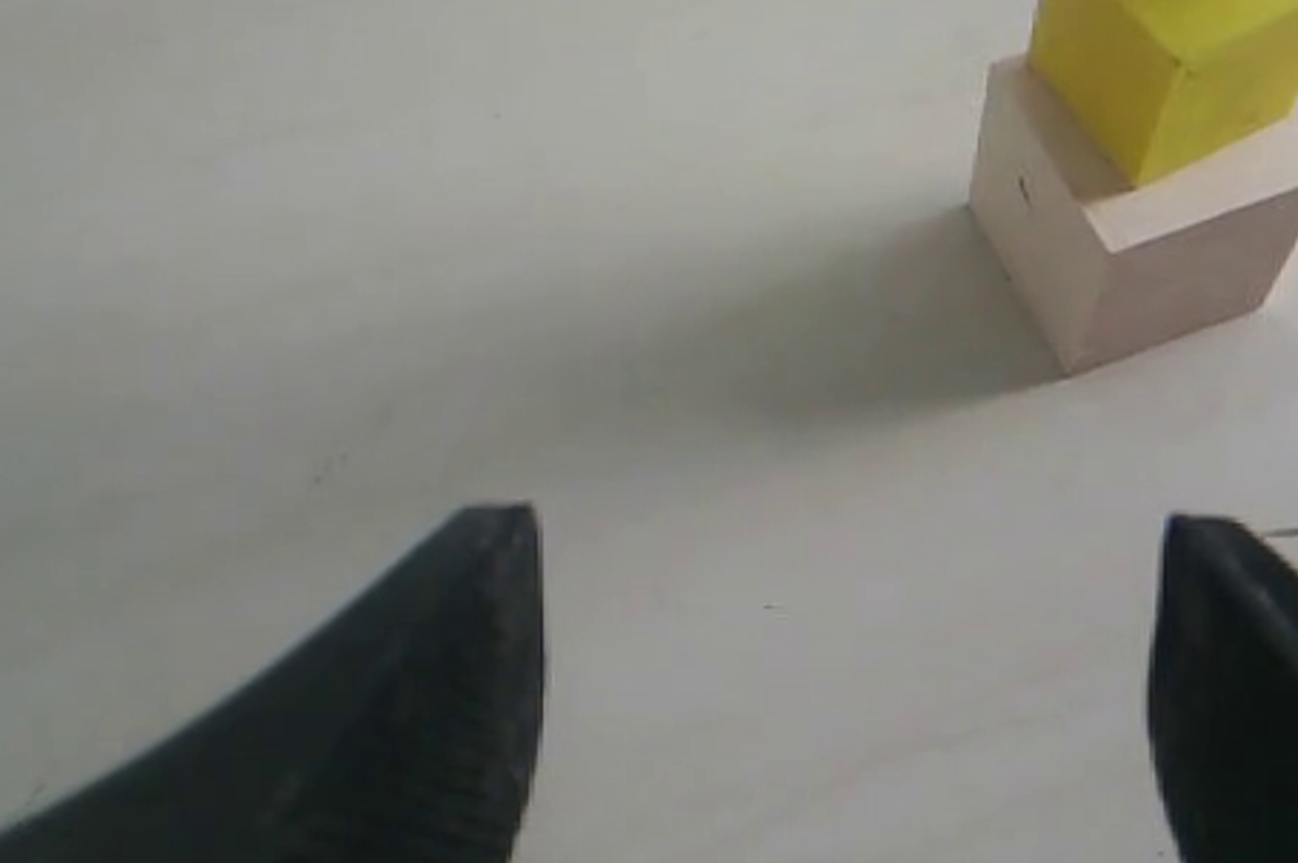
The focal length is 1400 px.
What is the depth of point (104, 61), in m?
0.55
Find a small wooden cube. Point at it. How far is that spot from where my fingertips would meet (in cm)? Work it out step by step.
Where the fingertips would meet: pixel (867, 614), depth ≈ 12.0 cm
Small wooden cube: pixel (1119, 267), depth ≈ 42.3 cm
Ahead = object depth - fingertip depth = 42.3 - 12.0 = 30.3 cm
Right of the fingertips ≈ 8.0 cm
Down from the fingertips ≈ -2.4 cm
Distance = √(ahead² + right² + down²) = √(30.3² + 8.0² + (-2.4)²) = 31.4 cm
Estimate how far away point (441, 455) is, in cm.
45.4
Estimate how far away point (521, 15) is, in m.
0.56
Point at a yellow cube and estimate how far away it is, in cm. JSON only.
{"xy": [1182, 32], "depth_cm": 38.3}
